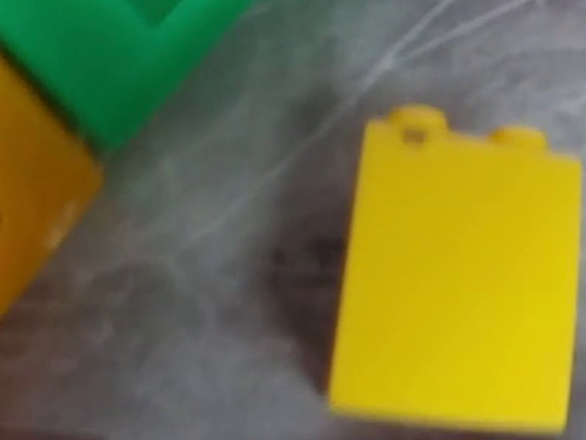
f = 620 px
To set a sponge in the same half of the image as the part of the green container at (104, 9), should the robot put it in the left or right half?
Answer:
left
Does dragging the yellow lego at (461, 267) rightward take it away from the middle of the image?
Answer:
yes
